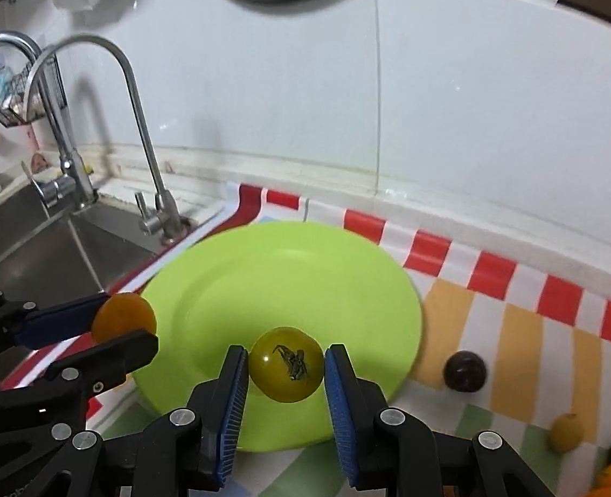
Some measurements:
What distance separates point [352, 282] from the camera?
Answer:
0.26m
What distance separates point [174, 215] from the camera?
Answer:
0.36m
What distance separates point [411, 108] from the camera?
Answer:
0.25m
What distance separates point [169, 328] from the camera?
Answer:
0.23m
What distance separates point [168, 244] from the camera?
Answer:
0.37m
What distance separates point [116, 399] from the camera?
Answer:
0.19m
